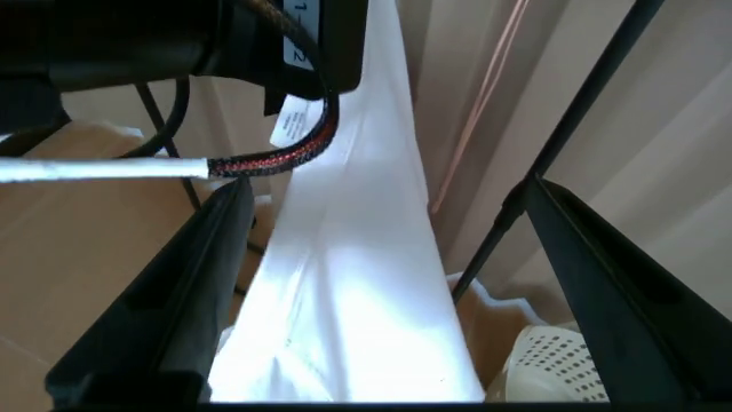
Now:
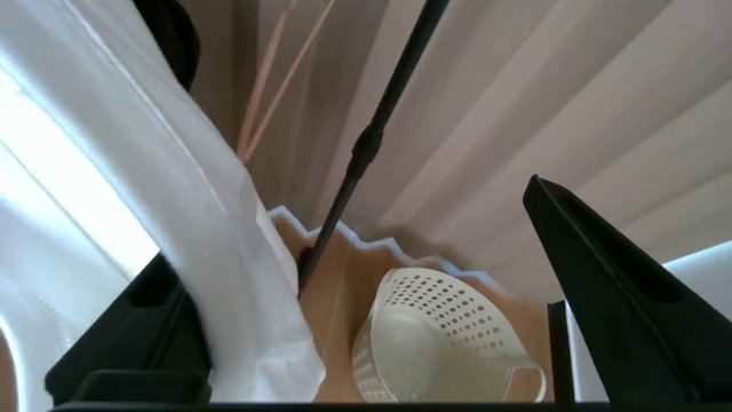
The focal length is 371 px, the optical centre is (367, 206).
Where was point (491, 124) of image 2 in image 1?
[647, 181]
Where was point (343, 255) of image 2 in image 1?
[471, 311]
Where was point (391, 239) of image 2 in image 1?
[523, 300]
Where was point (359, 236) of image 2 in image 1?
[489, 292]
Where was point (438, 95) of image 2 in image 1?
[584, 153]
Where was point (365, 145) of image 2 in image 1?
[516, 198]
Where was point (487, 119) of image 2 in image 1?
[642, 177]
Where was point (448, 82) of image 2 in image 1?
[596, 141]
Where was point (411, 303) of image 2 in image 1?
[547, 371]
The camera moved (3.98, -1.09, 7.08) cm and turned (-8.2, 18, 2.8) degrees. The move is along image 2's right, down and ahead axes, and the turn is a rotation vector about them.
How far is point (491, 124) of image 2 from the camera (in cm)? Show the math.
Match in image 1: (647, 181)
Lens distortion: small
Corrected for the turn = (647, 181) rotated by (8.2, -18, -2.8) degrees = (496, 125)
Parallax in x = 496 - 491 = 5 px, too small to triangulate
Depth ~ 79.2 cm
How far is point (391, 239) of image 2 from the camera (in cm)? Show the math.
Match in image 1: (523, 300)
Lens distortion: small
Corrected for the turn = (523, 300) rotated by (8.2, -18, -2.8) degrees = (399, 236)
Parallax in x = 399 - 391 = 8 px, too small to triangulate
Depth ~ 131.1 cm
